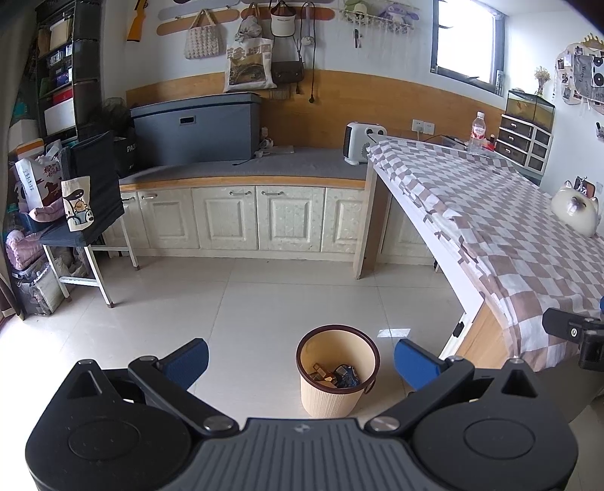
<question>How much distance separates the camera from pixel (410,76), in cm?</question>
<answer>138.5 centimeters</answer>
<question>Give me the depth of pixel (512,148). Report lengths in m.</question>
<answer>1.227 meters</answer>
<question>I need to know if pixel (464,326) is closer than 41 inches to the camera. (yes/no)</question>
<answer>yes</answer>
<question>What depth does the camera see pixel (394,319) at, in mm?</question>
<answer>1236 millimeters</answer>
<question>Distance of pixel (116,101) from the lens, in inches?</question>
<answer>46.3 inches</answer>
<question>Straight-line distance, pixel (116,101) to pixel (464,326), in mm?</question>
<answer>2000 millimeters</answer>
